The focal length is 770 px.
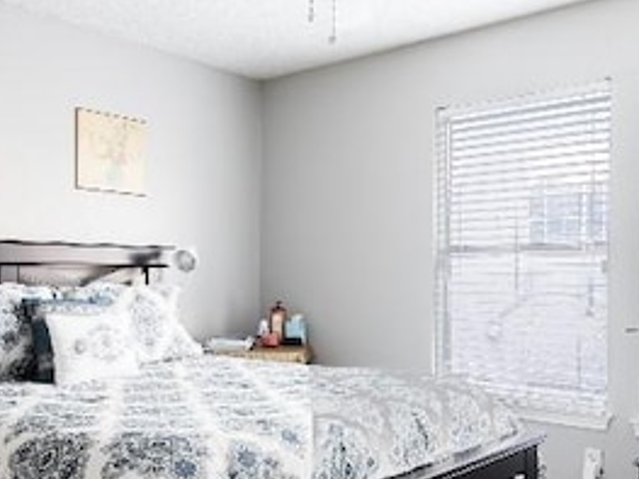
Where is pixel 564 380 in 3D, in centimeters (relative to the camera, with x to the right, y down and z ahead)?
(118, 68, 365)

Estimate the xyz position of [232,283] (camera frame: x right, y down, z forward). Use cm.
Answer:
(-54, 28, 476)

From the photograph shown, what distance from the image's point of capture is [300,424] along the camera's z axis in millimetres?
2009

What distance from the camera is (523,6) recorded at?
145 inches

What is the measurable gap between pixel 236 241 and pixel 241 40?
1.24 m

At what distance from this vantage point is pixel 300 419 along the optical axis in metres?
2.06

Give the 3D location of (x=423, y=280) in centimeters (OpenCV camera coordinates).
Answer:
(57, 23, 416)

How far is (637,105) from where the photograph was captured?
135 inches

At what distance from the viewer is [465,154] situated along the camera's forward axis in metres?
4.07

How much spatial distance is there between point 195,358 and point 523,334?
5.32 feet

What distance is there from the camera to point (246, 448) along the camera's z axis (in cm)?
180

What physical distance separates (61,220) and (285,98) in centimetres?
165

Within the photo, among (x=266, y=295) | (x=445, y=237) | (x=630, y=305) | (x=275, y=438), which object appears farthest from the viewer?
(x=266, y=295)

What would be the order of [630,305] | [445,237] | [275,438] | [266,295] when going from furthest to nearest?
[266,295] → [445,237] → [630,305] → [275,438]

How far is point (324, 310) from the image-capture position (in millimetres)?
4584

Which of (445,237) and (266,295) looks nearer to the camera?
(445,237)

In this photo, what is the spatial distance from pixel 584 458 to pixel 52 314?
7.97 feet

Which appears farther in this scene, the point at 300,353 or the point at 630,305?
the point at 300,353

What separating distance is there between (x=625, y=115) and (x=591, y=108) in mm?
194

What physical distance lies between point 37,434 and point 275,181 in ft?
10.4

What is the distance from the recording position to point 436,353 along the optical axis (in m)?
4.12

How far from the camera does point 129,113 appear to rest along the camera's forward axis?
4.23 m

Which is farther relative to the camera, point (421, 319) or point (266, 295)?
point (266, 295)
